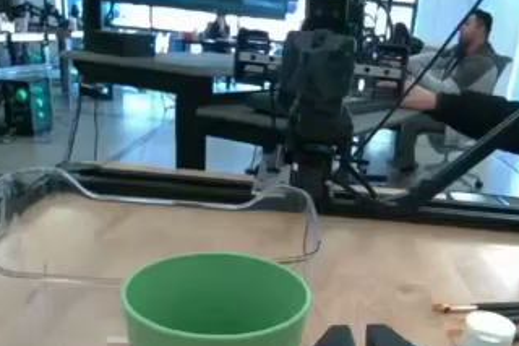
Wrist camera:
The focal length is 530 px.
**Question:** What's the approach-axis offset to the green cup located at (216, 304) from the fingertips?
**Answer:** 15.3 centimetres.

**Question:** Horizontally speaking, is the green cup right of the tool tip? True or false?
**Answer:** False.

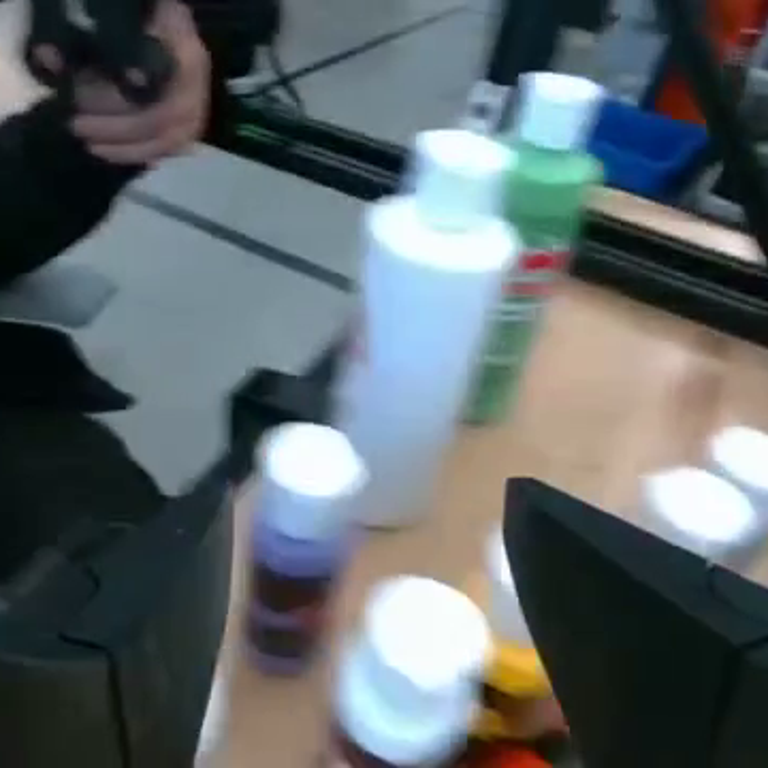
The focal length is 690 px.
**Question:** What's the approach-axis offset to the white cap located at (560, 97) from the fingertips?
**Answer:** 19.4 centimetres.

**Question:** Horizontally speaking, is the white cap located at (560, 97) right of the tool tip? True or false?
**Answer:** True.

